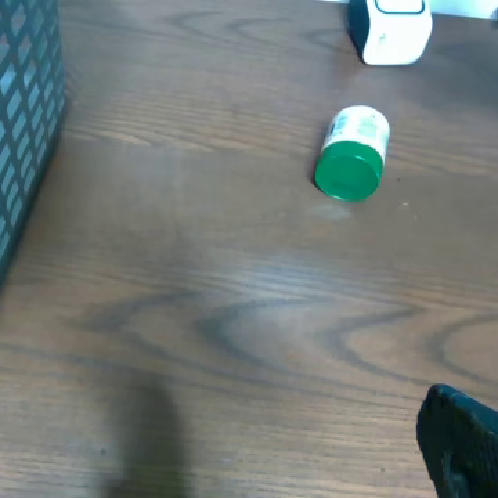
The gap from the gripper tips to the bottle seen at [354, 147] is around 41.0 cm.
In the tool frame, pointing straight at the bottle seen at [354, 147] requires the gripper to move down.
